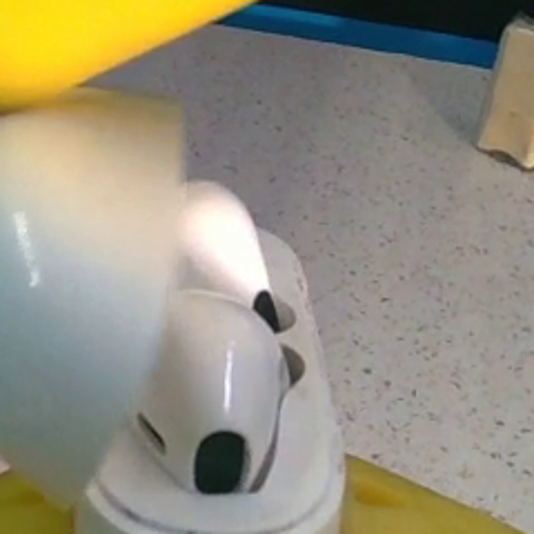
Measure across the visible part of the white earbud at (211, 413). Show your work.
True size ≈ 1.3 cm
Endpoints: (189, 487), (244, 306)
Apparent size = √((244 - 189)² + (487 - 306)²) = 189 px
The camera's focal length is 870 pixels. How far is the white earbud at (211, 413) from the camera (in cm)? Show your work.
Distance = focal length · true size / apparent size = 870 · 1.3 / 189 = 6.0 cm
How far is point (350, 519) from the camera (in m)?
0.071
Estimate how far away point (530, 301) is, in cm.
42.0
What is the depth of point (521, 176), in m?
0.516
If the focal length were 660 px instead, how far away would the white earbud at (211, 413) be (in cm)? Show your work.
Distance = focal length · true size / apparent size = 660 · 1.3 / 189 = 4.5 cm
